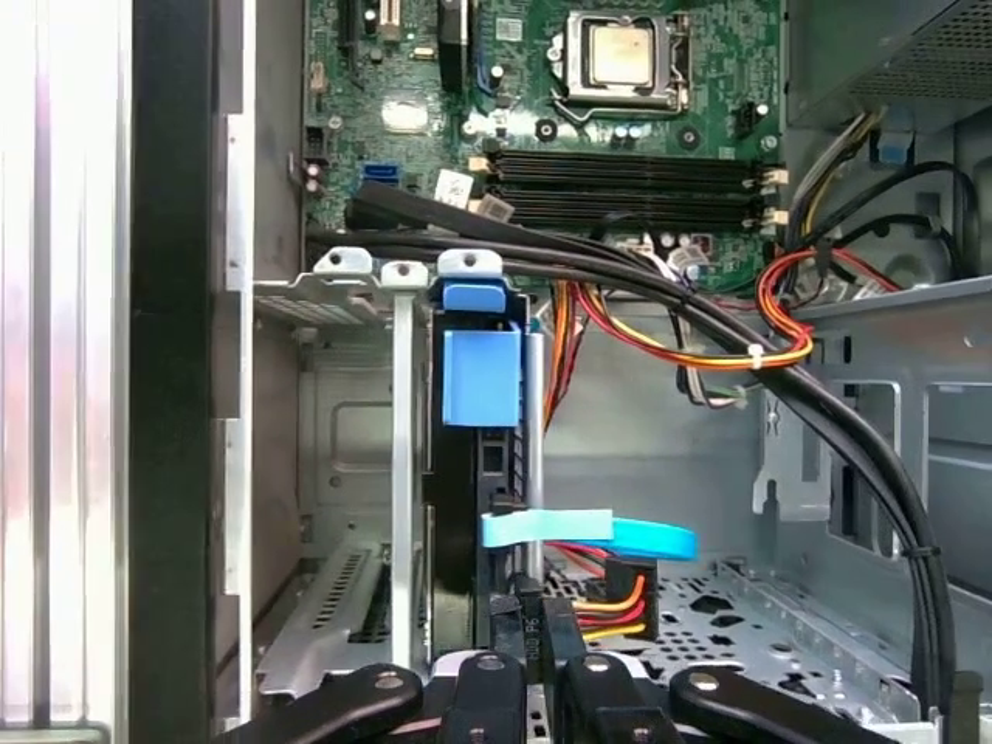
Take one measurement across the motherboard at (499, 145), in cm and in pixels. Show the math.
Physical span ≈ 24.3 cm
Opposite edges: (304, 145), (778, 145)
Span in the image = 778 - 304 = 474 px
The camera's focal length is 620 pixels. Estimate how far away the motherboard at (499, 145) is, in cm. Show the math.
Distance from the camera = focal length × physical span / span in the image = 620 × 24.3 / 474 = 31.8 cm
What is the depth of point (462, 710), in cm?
9.8
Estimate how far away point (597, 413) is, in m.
0.329
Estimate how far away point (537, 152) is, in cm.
30.4
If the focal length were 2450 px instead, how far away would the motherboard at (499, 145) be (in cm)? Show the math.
Distance from the camera = focal length × physical span / span in the image = 2450 × 24.3 / 474 = 125.6 cm
